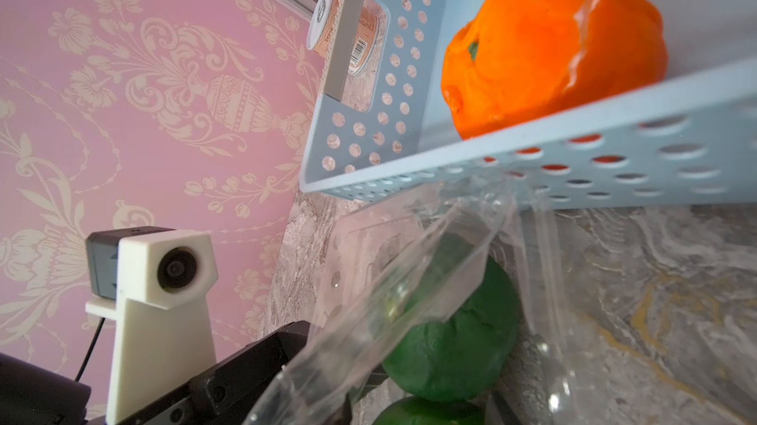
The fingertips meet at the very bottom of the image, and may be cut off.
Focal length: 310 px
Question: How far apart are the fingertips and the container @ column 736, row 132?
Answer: The container @ column 736, row 132 is located 10.2 centimeters from the end effector's fingertips.

